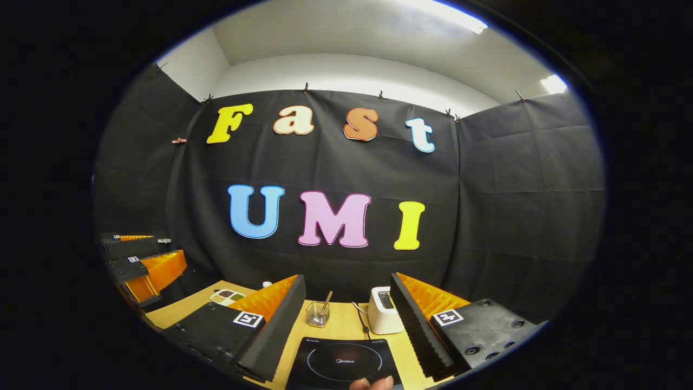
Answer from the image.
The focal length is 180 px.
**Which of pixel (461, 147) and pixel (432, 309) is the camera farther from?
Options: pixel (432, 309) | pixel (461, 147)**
pixel (461, 147)

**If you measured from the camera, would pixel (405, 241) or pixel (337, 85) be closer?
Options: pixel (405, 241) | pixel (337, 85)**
pixel (405, 241)

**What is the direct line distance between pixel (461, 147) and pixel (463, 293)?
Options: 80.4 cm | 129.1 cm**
129.1 cm

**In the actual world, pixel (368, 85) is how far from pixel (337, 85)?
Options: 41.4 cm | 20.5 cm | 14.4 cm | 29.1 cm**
29.1 cm

